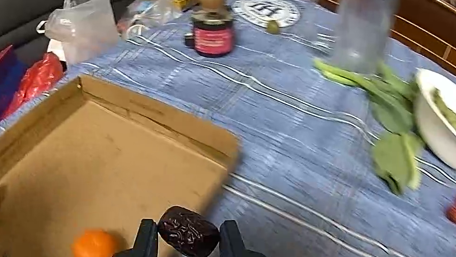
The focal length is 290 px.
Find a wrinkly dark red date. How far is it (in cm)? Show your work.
Position in the image: (188, 232)
Endpoints: (163, 214), (213, 250)
Size in the image = sqrt((213 - 163)^2 + (250 - 214)^2) = 62 px
Physical size ≈ 2.7 cm
Depth = focal length * physical size / size in the image = 290 * 2.7 / 62 = 12.6 cm
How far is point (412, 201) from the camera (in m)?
0.210
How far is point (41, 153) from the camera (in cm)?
27.9
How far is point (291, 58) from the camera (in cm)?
36.9
